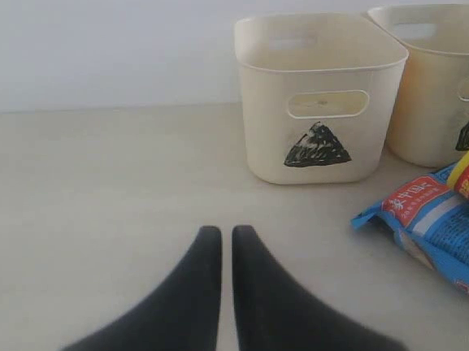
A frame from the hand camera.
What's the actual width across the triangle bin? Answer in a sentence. I'd say 6.2 in.
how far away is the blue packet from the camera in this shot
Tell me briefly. 12.4 in.
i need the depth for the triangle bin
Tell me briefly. About 16.5 in.
